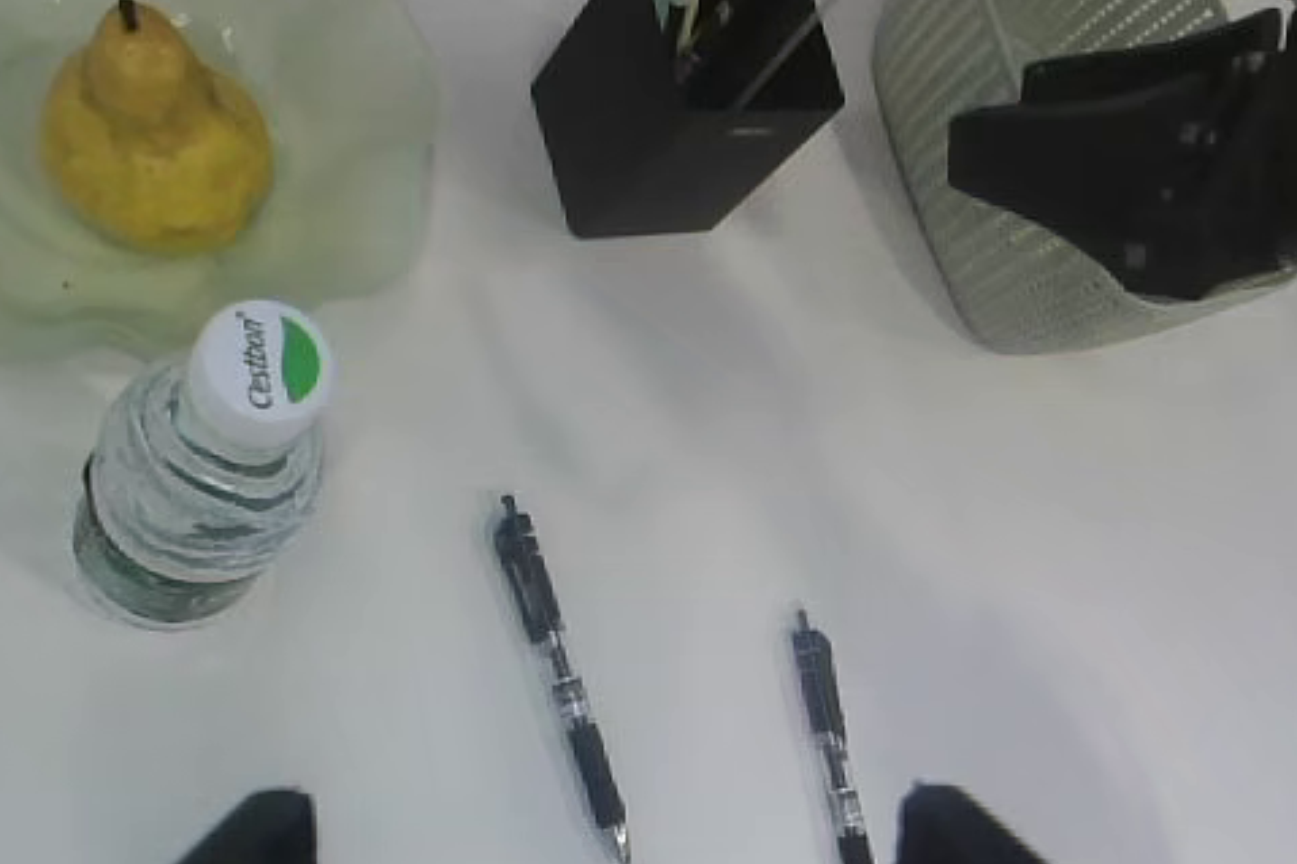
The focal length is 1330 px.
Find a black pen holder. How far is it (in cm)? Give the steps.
Position in the image: (651, 155)
Edge pixels: (539, 120), (826, 40)
Size in pixels = √((826 − 539)² + (120 − 40)²) = 298 px
Real size ≈ 12.3 cm
Distance = focal length × real size ÷ size in pixels = 1330 × 12.3 ÷ 298 = 54.9 cm
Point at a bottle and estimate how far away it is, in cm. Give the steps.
Position in the image: (207, 467)
Edge pixels: (125, 394), (291, 532)
Size in pixels = √((291 − 125)² + (532 − 394)²) = 216 px
Real size ≈ 5.6 cm
Distance = focal length × real size ÷ size in pixels = 1330 × 5.6 ÷ 216 = 34.5 cm
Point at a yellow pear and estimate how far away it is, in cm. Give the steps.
Position in the image: (158, 150)
Edge pixels: (85, 218), (220, 73)
Size in pixels = √((220 − 85)² + (218 − 73)²) = 198 px
Real size ≈ 6.7 cm
Distance = focal length × real size ÷ size in pixels = 1330 × 6.7 ÷ 198 = 45.0 cm
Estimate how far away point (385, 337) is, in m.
0.520
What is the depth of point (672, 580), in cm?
54.5
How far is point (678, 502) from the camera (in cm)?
55.7
